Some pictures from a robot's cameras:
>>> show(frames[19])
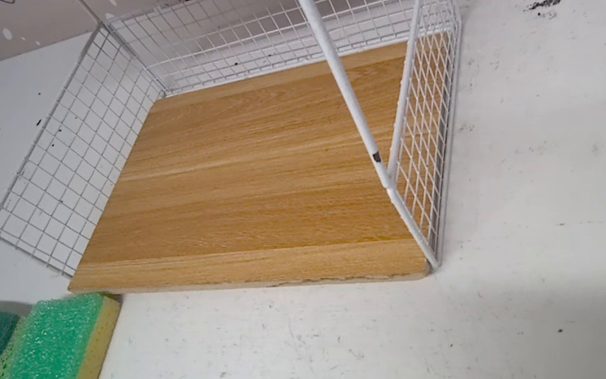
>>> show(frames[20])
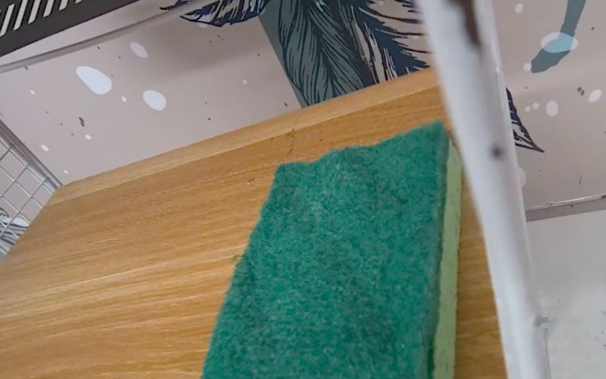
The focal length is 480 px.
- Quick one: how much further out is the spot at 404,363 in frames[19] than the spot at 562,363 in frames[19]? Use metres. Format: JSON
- {"value_m": 0.041}
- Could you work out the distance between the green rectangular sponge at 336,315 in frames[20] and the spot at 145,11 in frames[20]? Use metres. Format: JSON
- {"value_m": 0.439}
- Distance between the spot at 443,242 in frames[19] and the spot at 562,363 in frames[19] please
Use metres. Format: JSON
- {"value_m": 0.095}
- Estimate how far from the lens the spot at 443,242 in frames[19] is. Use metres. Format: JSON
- {"value_m": 0.277}
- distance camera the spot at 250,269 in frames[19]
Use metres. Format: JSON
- {"value_m": 0.322}
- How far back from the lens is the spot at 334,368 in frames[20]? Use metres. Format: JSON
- {"value_m": 0.114}
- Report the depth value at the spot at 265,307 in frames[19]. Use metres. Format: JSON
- {"value_m": 0.318}
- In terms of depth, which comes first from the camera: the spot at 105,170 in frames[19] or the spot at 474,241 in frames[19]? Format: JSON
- {"value": "spot at 474,241 in frames[19]"}
